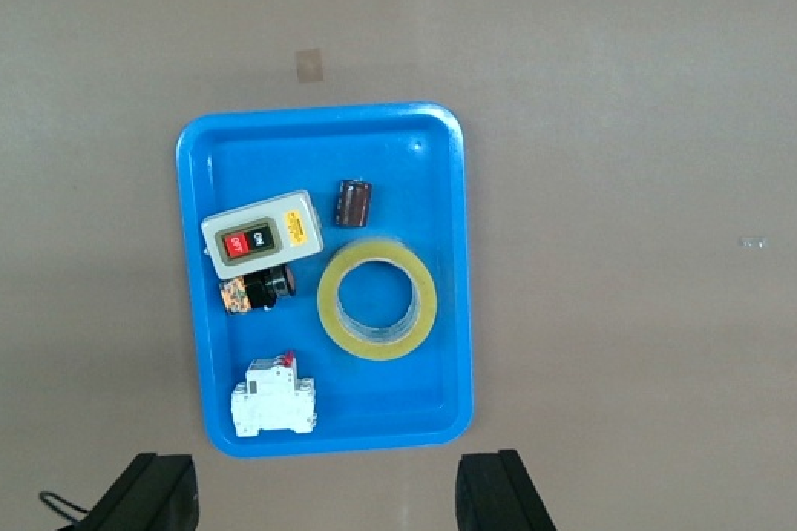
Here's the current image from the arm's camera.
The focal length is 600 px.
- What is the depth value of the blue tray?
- 57.1 centimeters
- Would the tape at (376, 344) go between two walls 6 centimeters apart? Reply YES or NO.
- NO
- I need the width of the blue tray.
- 26.3 centimeters
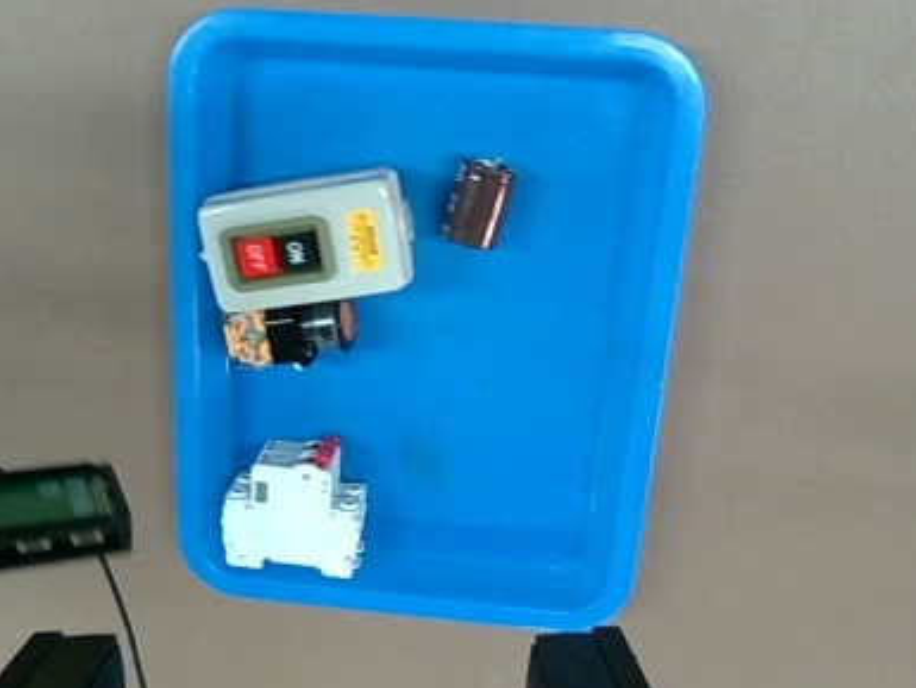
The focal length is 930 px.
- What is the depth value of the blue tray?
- 52.7 centimeters
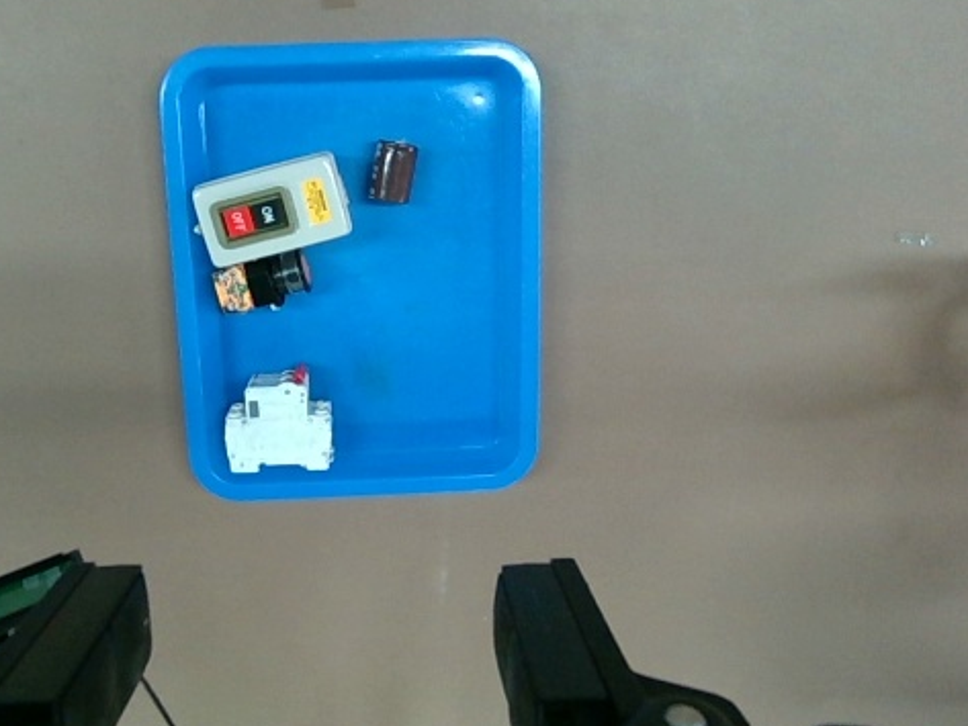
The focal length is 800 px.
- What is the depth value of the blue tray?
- 61.3 centimeters
